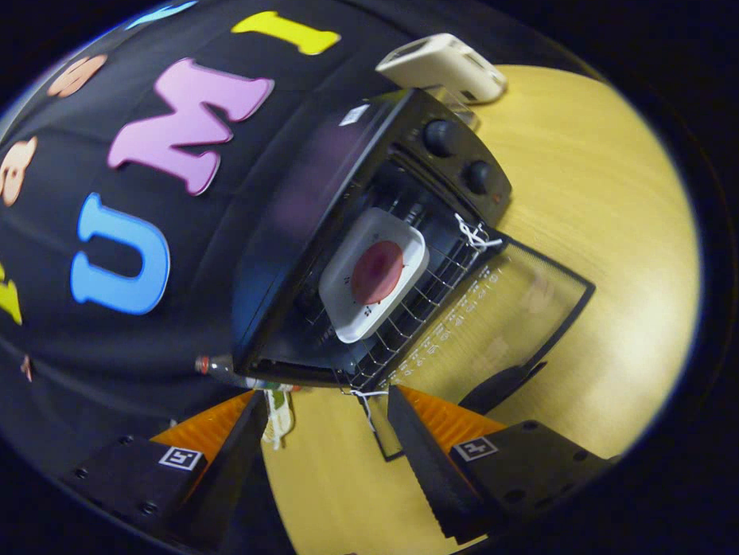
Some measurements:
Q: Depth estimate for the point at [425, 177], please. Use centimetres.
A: ~19.3 cm.
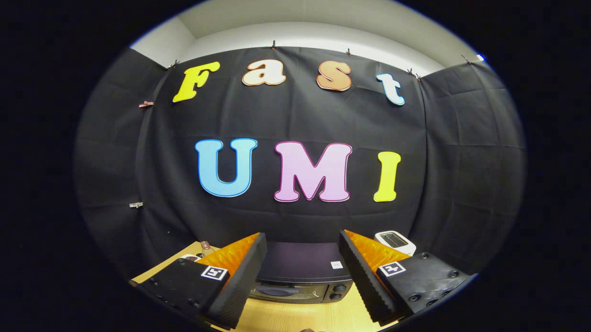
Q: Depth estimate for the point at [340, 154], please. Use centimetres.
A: ~69.8 cm.
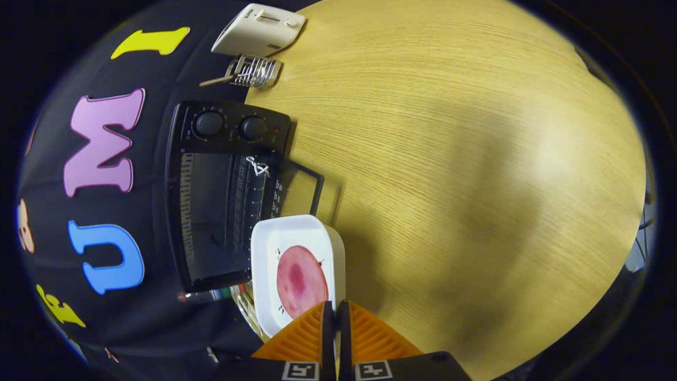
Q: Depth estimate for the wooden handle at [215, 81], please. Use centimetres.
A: ~38.9 cm.
